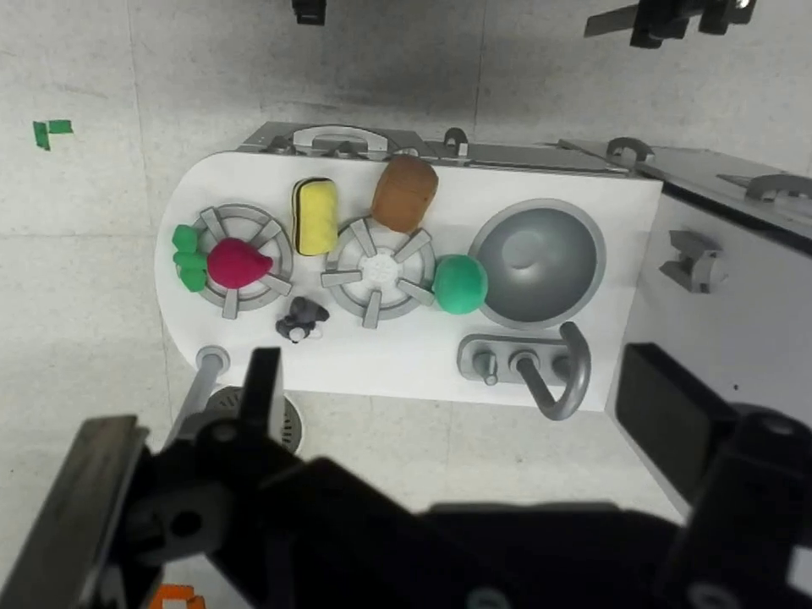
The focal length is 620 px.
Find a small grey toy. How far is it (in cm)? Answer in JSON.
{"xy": [303, 319], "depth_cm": 74.0}
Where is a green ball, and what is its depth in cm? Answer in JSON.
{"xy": [460, 283], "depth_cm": 68.1}
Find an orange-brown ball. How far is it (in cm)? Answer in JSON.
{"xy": [406, 194], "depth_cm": 63.6}
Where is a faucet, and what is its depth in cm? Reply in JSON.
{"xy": [574, 373], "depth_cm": 59.7}
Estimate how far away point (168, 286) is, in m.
0.773
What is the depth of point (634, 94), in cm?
109.1
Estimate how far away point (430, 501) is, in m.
1.413
